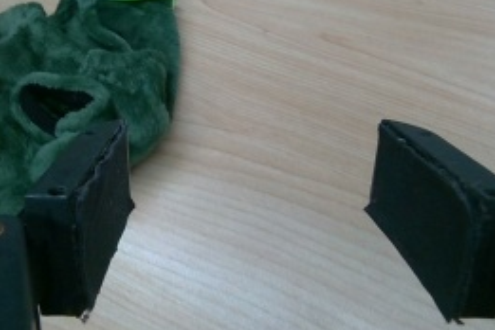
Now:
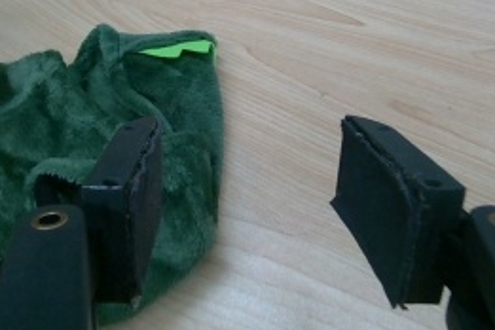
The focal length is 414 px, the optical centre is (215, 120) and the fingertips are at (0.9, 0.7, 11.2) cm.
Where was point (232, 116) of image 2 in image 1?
[188, 50]
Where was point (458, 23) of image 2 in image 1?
out of view
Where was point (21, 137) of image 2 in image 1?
[8, 64]
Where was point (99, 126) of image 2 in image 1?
[74, 55]
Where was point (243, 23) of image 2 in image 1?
out of view
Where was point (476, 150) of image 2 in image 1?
[387, 66]
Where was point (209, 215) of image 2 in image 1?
[162, 103]
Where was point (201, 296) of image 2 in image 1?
[161, 179]
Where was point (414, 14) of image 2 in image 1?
out of view
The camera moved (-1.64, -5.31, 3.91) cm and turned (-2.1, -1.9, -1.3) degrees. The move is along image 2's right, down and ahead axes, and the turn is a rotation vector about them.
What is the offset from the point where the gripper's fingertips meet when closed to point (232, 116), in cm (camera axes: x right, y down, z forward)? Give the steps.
Match in image 1: (188, 50)
Lens distortion: small
Without the rotation = (188, 50) rotated by (2.1, 1.9, 1.3) degrees = (203, 34)
Shift in y = 34 - 116 = -82 px
Pixels from centre = 34 - 120 = -86 px
Depth = (focal length * move down - pixels from centre * move ahead) / shift = (414 * (-5.31) - (-86) * 3.91) / (-82) = (-2198.34 - (-336.26)) / (-82) = -1862.08 / (-82) = 22.7 cm
Right of the camera = (x - centre x) * depth / focal length = (232 - 215) * 22.7 / 414 = 0.9 cm
Down from the camera = (y - centre y) * depth / focal length = (116 - 120) * 22.7 / 414 = -0.2 cm
Offset = (right, down, depth) - fingertips = (0.9, -0.2, 22.7) - (0.9, 0.7, 11.2) = (0.0, -0.9, 11.5) cm
Would closing now pinch that exact spot? no
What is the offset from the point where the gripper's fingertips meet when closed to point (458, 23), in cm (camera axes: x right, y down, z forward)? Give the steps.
Match in image 1: out of view, so can't triangulate
Depth by eye ≈ 24.8 cm
Right of the camera ≈ 14.7 cm
Down from the camera ≈ -5.9 cm
Offset = (right, down, depth) - fingertips = (14.7, -5.9, 24.8) - (0.9, 0.7, 11.2) = (13.8, -6.6, 13.6) cm
Would closing now pinch that exact spot? no
